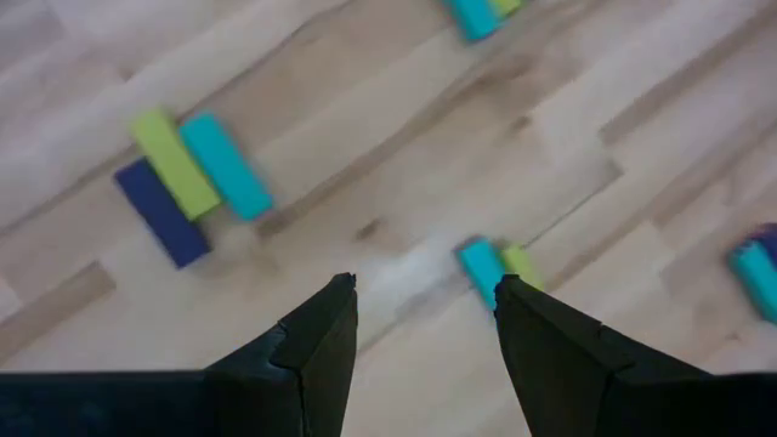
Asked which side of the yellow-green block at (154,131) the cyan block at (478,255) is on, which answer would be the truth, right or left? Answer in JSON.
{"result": "right"}
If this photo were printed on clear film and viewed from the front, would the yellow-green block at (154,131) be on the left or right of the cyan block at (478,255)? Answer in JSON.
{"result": "left"}
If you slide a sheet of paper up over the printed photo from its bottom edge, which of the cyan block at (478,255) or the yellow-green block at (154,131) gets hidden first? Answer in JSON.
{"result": "the cyan block"}
